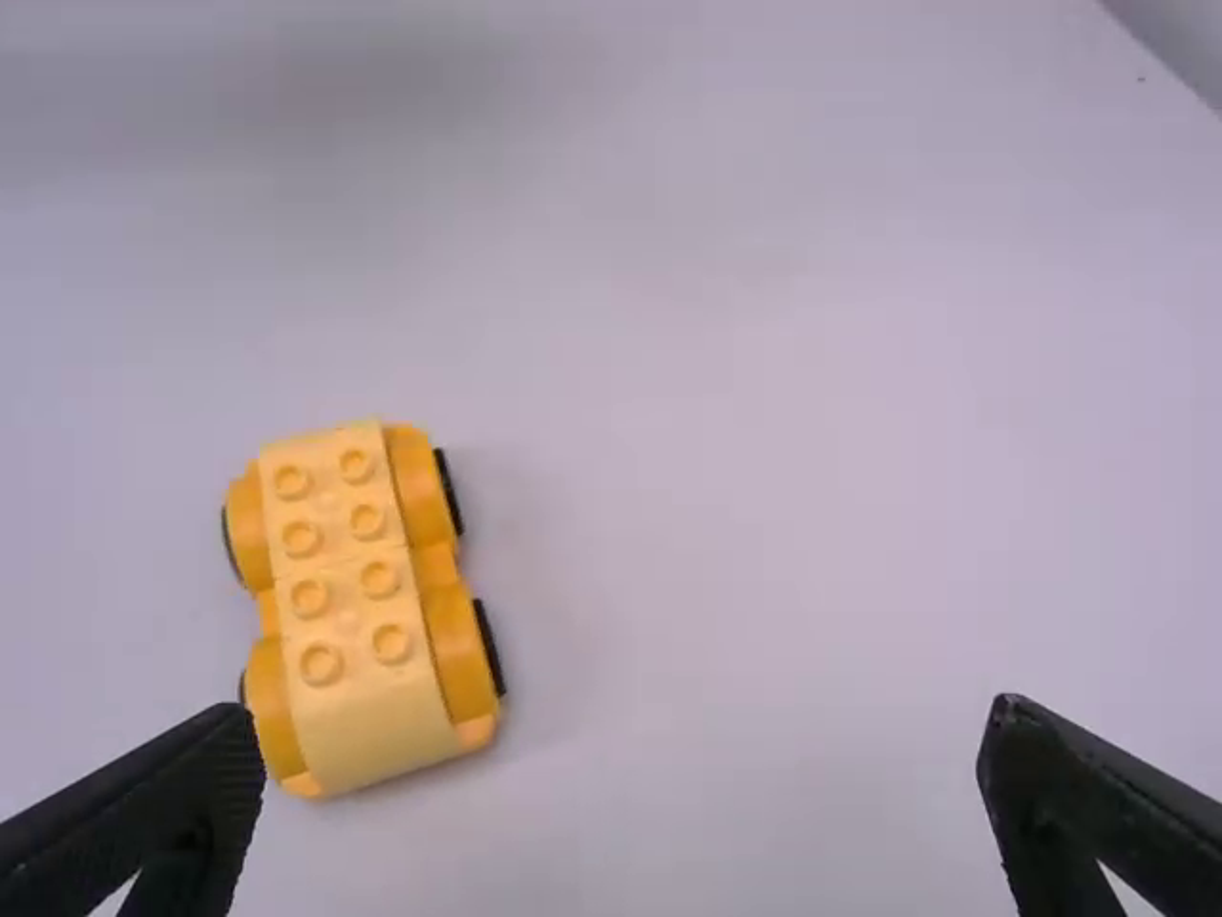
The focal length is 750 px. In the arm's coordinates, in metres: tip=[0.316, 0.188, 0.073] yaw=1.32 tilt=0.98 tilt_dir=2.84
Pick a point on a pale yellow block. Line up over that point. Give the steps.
Pale yellow block: at (329, 486)
Where the gripper would land: (589, 821)
Offset right in the image: about -0.068 m
Offset up in the image: about 0.073 m
Image right, in the arm's axes = (cos(yaw), sin(yaw)) = (cos(1.32), sin(1.32)) = (0.248, 0.969)
Image up, in the arm's axes = (-sin(yaw), cos(yaw)) = (-0.969, 0.248)
Move = offset right * image right + offset up * image up = -0.068 * (0.248, 0.969) + 0.073 * (-0.969, 0.248) = (-0.088, -0.048) m
Goal = tip + move = (0.316, 0.188) + (-0.088, -0.048) = (0.228, 0.140) m
Distance to move = sqrt((-0.088)^2 + (-0.048)^2) = 0.100 m
Lined up already (within 0.02 m)? 0.100 >= 0.02, so no
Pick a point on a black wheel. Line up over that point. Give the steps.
Black wheel: at (440, 453)
Where the gripper would land: (589, 821)
Offset right in the image: about -0.045 m
Offset up in the image: about 0.095 m
Image right, in the arm's axes = (cos(yaw), sin(yaw)) = (cos(1.32), sin(1.32)) = (0.248, 0.969)
Image up, in the arm's axes = (-sin(yaw), cos(yaw)) = (-0.969, 0.248)
Move = offset right * image right + offset up * image up = -0.045 * (0.248, 0.969) + 0.095 * (-0.969, 0.248) = (-0.103, -0.020) m
Goal = tip + move = (0.316, 0.188) + (-0.103, -0.020) = (0.213, 0.168) m
Distance to move = sqrt((-0.103)^2 + (-0.020)^2) = 0.105 m
Lined up already (within 0.02 m)? 0.105 >= 0.02, so no
